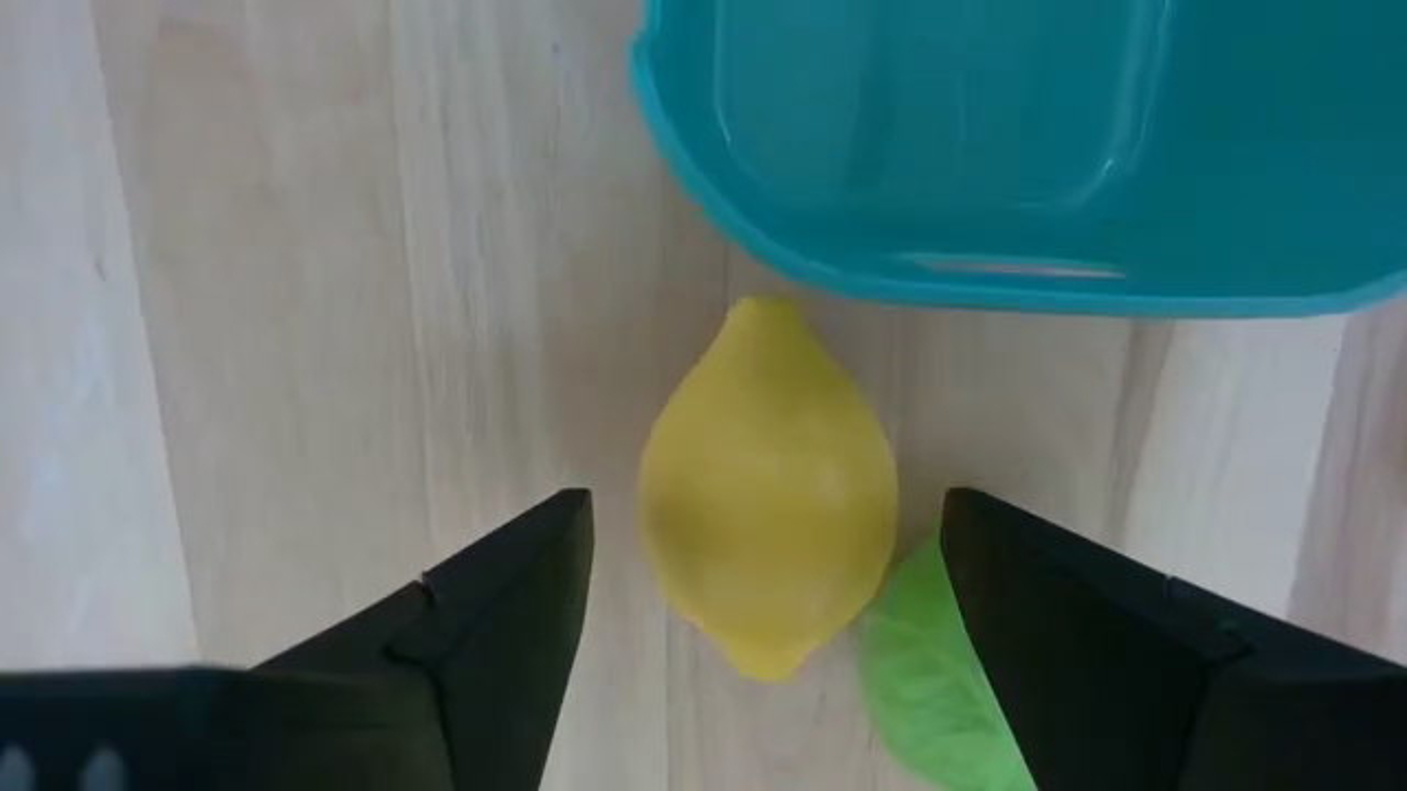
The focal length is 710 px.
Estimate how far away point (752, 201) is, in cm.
12.5
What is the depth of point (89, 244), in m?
0.123
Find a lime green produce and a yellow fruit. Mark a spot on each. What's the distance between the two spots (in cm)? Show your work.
Lime green produce: at (931, 699), depth ≈ 12.5 cm
Yellow fruit: at (770, 482), depth ≈ 11.6 cm
Offset across the image ≈ 4.9 cm
Depth offset = 12.5 - 11.6 = 0.9 cm
Total distance = √(offset across the image² + depth offset²) = √(4.9² + 0.9²) = 5.0 cm
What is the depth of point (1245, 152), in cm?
10.6
